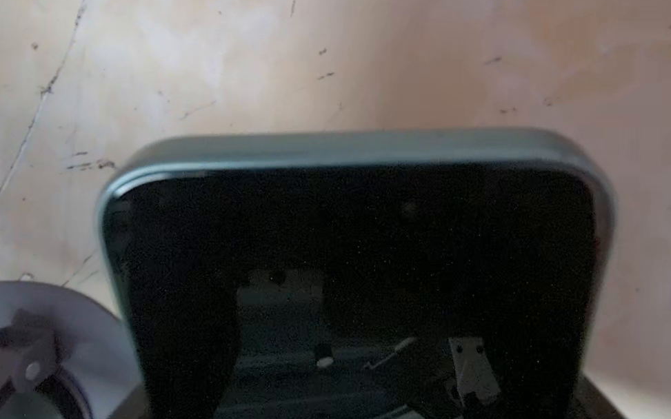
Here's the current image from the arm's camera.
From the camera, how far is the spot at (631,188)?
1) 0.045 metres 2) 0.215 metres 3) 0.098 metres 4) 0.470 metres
3) 0.098 metres
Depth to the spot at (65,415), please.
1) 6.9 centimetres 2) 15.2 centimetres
2) 15.2 centimetres
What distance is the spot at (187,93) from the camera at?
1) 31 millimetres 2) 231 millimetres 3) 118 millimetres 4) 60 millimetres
3) 118 millimetres
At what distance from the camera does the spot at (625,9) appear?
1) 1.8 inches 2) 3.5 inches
2) 3.5 inches
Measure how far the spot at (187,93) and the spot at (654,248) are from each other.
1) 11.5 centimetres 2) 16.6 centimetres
1) 11.5 centimetres
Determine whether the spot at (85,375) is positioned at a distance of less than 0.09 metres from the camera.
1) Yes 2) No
2) No
